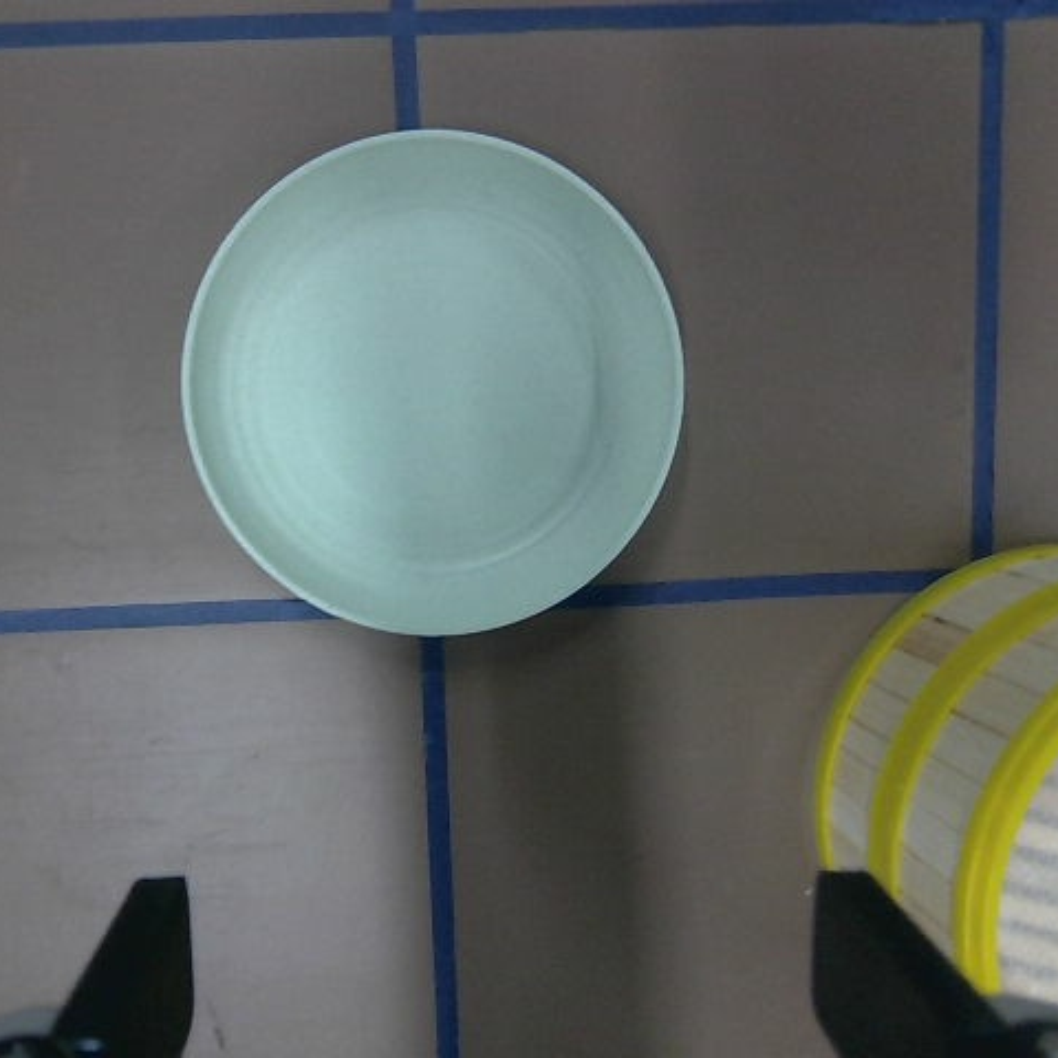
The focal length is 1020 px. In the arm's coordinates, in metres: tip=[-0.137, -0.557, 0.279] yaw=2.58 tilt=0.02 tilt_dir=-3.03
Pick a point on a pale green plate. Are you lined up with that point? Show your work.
Pale green plate: at (433, 380)
Going straight down, the gripper lands at: (436, 611)
Error right in the image ≈ -0.001 m
Error up in the image ≈ 0.097 m
Image right, in the arm's axes = (cos(yaw), sin(yaw)) = (cos(2.58), sin(2.58)) = (-0.846, 0.533)
Image up, in the arm's axes = (-sin(yaw), cos(yaw)) = (-0.533, -0.846)
Move = error right · image right + error up · image up = -0.001 · (-0.846, 0.533) + 0.097 · (-0.533, -0.846) = (-0.051, -0.083) m
Goal = tip + move = (-0.137, -0.557) + (-0.051, -0.083) = (-0.188, -0.640) m
Distance to move = √((-0.051)² + (-0.083)²) = 0.097 m
Lined up (within 0.02 m)? 0.097 ≥ 0.02, so no
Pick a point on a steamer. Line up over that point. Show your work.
Steamer: at (973, 772)
Going straight down, the gripper lands at: (436, 611)
Error right in the image ≈ 0.182 m
Error up in the image ≈ -0.043 m
Image right, in the arm's axes = (cos(yaw), sin(yaw)) = (cos(2.58), sin(2.58)) = (-0.846, 0.533)
Image up, in the arm's axes = (-sin(yaw), cos(yaw)) = (-0.533, -0.846)
Move = error right · image right + error up · image up = 0.182 · (-0.846, 0.533) + (-0.043) · (-0.533, -0.846) = (-0.131, 0.133) m
Goal = tip + move = (-0.137, -0.557) + (-0.131, 0.133) = (-0.268, -0.424) m
Distance to move = √((-0.131)² + 0.133²) = 0.187 m
Lined up already (within 0.02 m)? 0.187 ≥ 0.02, so no
